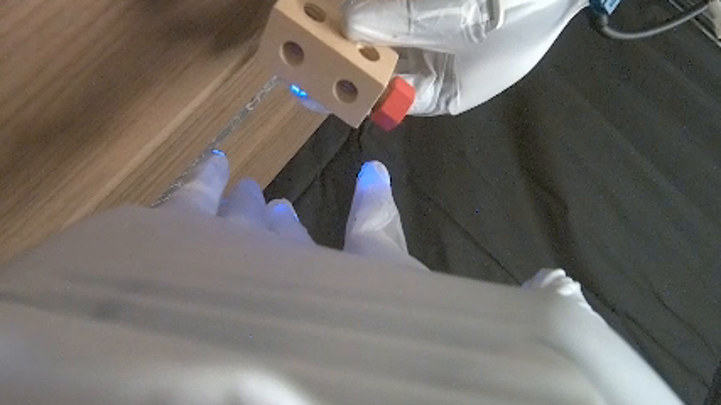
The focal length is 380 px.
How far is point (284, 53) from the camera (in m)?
0.20
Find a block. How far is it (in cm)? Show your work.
Location: (333, 56)
Opposite edges: (268, 16), (377, 99)
Size in pixels = sqrt((377 - 268)^2 + (99 - 16)^2) = 137 px
Physical size ≈ 6.6 cm
Depth = focal length * physical size / size in pixels = 380 * 6.6 / 137 = 18.3 cm
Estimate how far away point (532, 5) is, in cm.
21.8
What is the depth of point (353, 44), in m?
0.19
